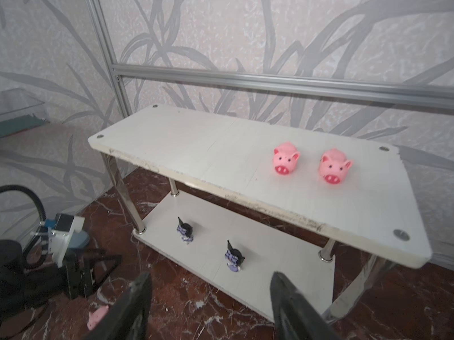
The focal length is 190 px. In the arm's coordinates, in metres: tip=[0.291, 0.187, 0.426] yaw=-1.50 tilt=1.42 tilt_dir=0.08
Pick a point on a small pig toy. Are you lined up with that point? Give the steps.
Small pig toy: at (287, 153)
Where the gripper would land if lowered vertically: (213, 334)
Offset right in the image ≈ 0.102 m
Offset up in the image ≈ 0.167 m
Image right, in the arm's axes = (cos(yaw), sin(yaw)) = (cos(-1.50), sin(-1.50)) = (0.071, -0.997)
Image up, in the arm's axes = (-sin(yaw), cos(yaw)) = (0.997, 0.071)
Move = offset right × image right + offset up × image up = 0.102 × (0.071, -0.997) + 0.167 × (0.997, 0.071) = (0.174, -0.090) m
Goal = tip + move = (0.291, 0.187) + (0.174, -0.090) = (0.465, 0.097) m
Length of the move = √(0.174² + (-0.090)²) = 0.196 m
Lined up (within 0.02 m)? 0.196 ≥ 0.02, so no
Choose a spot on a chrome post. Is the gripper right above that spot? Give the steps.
Chrome post: at (111, 163)
Where the gripper would land if lowered vertically: (213, 334)
Offset right in the image ≈ -0.214 m
Offset up in the image ≈ 0.302 m
Image right, in the arm's axes = (cos(yaw), sin(yaw)) = (cos(-1.50), sin(-1.50)) = (0.071, -0.997)
Image up, in the arm's axes = (-sin(yaw), cos(yaw)) = (0.997, 0.071)
Move = offset right × image right + offset up × image up = -0.214 × (0.071, -0.997) + 0.302 × (0.997, 0.071) = (0.286, 0.235) m
Goal = tip + move = (0.291, 0.187) + (0.286, 0.235) = (0.577, 0.422) m
Length of the move = √(0.286² + 0.235²) = 0.370 m
Lined up (within 0.02 m)? 0.370 ≥ 0.02, so no
